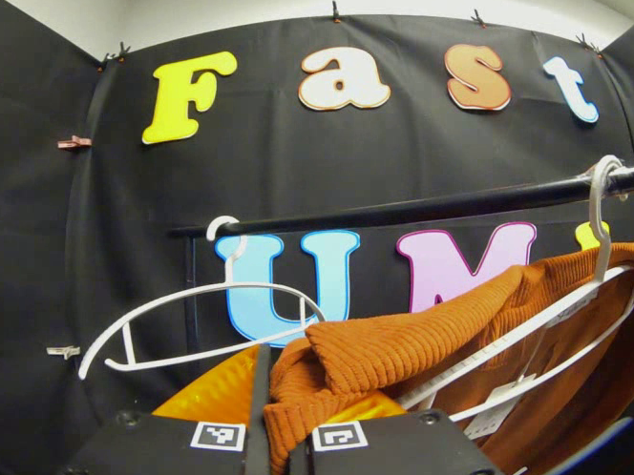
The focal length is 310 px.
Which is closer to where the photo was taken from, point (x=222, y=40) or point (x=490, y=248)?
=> Point (x=490, y=248).
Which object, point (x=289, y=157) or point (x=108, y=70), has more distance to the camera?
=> Point (x=108, y=70).
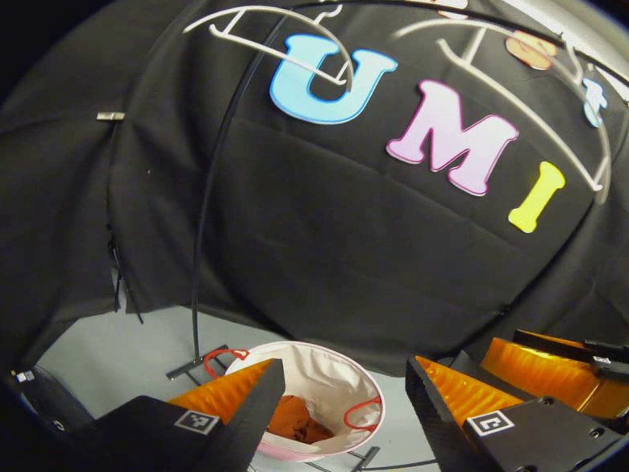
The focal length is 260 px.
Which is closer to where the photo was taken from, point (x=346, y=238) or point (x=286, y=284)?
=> Point (x=346, y=238).
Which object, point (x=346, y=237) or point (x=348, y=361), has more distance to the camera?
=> Point (x=346, y=237).
